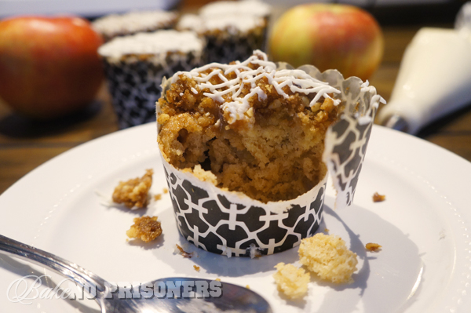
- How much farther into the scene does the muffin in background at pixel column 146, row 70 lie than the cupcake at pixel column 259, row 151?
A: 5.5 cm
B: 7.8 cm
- B
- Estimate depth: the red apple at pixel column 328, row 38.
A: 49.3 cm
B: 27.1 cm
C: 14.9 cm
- B
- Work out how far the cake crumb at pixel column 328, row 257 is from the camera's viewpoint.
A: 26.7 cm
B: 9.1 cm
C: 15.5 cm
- C
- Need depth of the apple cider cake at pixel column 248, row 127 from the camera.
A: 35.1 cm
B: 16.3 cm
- B
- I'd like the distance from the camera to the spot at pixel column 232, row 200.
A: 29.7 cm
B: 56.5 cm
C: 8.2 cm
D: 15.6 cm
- D
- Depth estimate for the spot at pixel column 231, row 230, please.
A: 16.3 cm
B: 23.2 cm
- A
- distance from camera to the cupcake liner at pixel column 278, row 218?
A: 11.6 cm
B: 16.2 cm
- B
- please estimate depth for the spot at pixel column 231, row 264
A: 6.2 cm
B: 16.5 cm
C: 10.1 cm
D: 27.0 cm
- B
